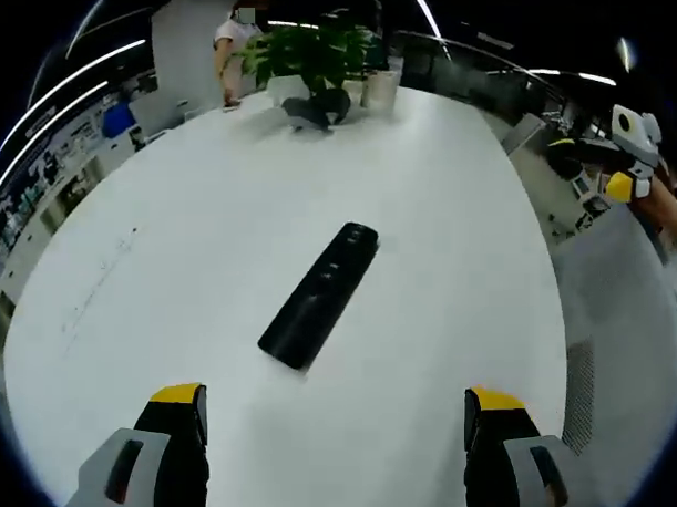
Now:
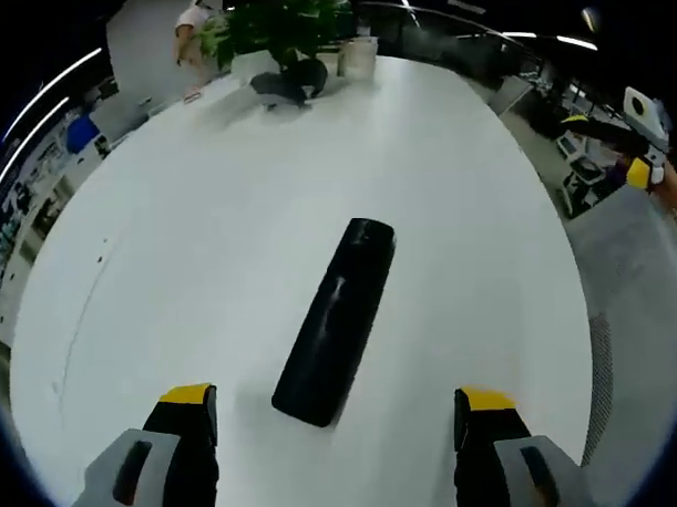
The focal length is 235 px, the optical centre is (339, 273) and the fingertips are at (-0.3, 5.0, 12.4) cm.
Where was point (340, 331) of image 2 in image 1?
[324, 302]
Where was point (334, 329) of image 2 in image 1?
[320, 298]
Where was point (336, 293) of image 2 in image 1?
[326, 274]
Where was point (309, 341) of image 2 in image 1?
[297, 304]
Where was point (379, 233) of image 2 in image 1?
[366, 235]
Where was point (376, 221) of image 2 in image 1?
[365, 227]
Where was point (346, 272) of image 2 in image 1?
[336, 260]
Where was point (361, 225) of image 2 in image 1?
[354, 228]
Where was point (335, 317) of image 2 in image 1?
[321, 291]
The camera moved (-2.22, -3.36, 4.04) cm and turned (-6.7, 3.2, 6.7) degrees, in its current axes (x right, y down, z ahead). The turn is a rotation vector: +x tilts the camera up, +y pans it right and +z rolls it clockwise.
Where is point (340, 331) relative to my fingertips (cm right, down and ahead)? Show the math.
Match in image 1: (324, 302)
Lens distortion: small
Without the rotation = (324, 302) rotated by (6.7, -3.2, -6.7) degrees = (313, 277)
Disparity in y = 277 − 331 = -54 px
Pixels from centre = 277 − 273 = 4 px
Depth = (focal length × move down − pixels from centre × move ahead) ÷ disparity = (235 × (-3.36) − 4 × 4.04) ÷ (-54) = (-789.6 − 16.16) ÷ (-54) = -805.76 ÷ (-54) = 14.9 cm
Right of the camera = (x − centre x) × depth ÷ focal length = (340 − 339) × 14.9 ÷ 235 = 0.1 cm
Down from the camera = (y − centre y) × depth ÷ focal length = (331 − 273) × 14.9 ÷ 235 = 3.7 cm
From the fingertips = (right, down, depth) − fingertips = (0.1, 3.7, 14.9) − (-0.3, 5.0, 12.4) = (0.4, -1.3, 2.5) cm
Between the fingers? no
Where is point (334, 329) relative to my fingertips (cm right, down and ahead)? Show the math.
Match in image 1: (320, 298)
Lens distortion: small
Without the rotation = (320, 298) rotated by (6.7, -3.2, -6.7) degrees = (308, 273)
Disparity in y = 273 − 329 = -56 px
Pixels from centre = 273 − 273 = 0 px
Depth = (focal length × move down − pixels from centre × move ahead) ÷ disparity = (235 × (-3.36) − 0 × 4.04) ÷ (-56) = (-789.6 − 0) ÷ (-56) = -789.6 ÷ (-56) = 14.1 cm
Right of the camera = (x − centre x) × depth ÷ focal length = (334 − 339) × 14.1 ÷ 235 = -0.3 cm
Down from the camera = (y − centre y) × depth ÷ focal length = (329 − 273) × 14.1 ÷ 235 = 3.4 cm
From the fingertips = (right, down, depth) − fingertips = (-0.3, 3.4, 14.1) − (-0.3, 5.0, 12.4) = (0.0, -1.6, 1.7) cm
Between the fingers? no
